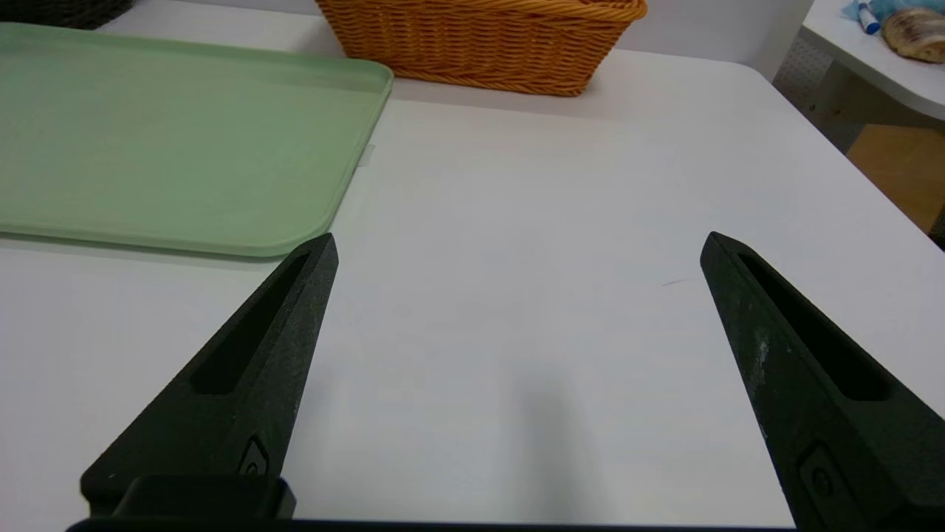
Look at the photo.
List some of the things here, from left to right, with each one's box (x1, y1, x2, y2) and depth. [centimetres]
- green tray: [0, 24, 393, 257]; 32.8 cm
- brown wicker basket: [317, 0, 647, 96]; 40.7 cm

